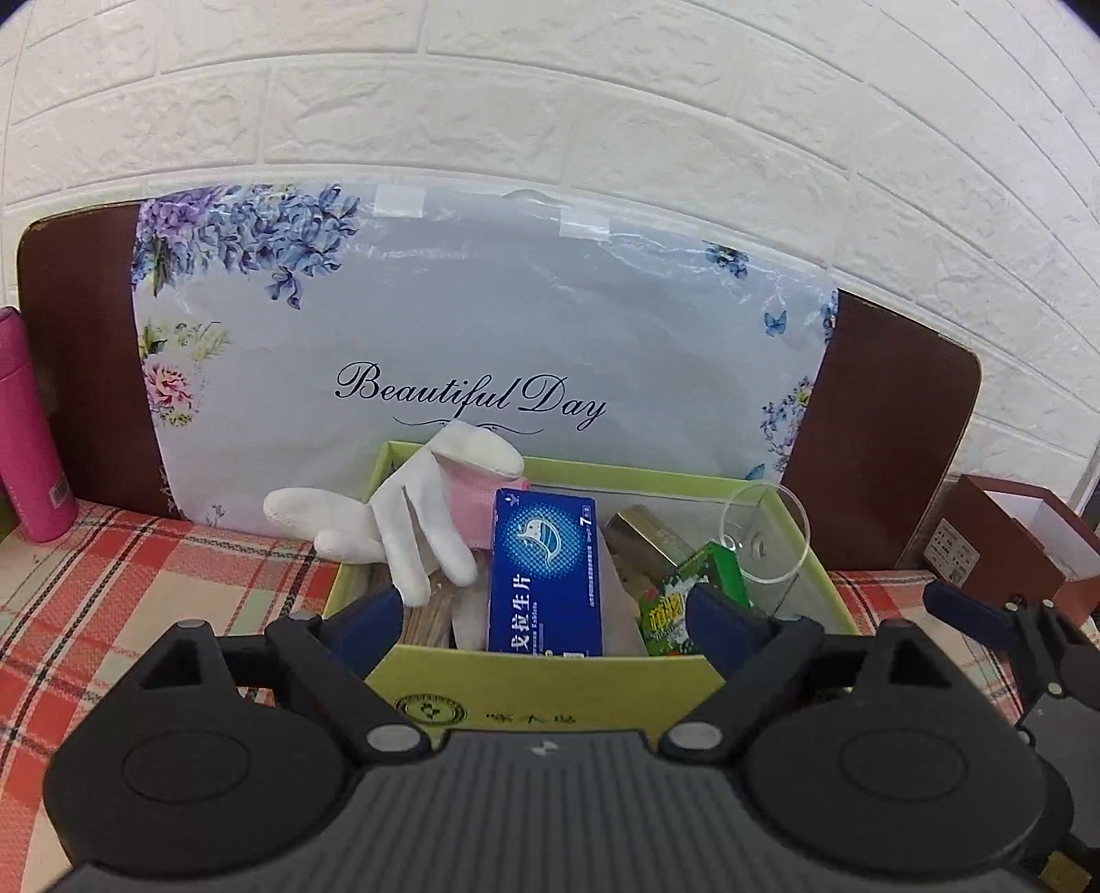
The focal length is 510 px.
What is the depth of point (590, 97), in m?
0.25
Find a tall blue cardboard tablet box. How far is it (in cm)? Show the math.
Location: (544, 578)
Edges: (491, 570), (598, 574)
Apparent span = √((598 − 491)² + (574 − 570)²) = 107 px
Physical span ≈ 5.6 cm
Depth = focal length × physical span ÷ apparent span = 510 × 5.6 ÷ 107 = 26.7 cm
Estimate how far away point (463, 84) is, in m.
0.24
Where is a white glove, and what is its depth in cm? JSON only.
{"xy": [349, 532], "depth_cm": 21.8}
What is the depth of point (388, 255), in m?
0.27
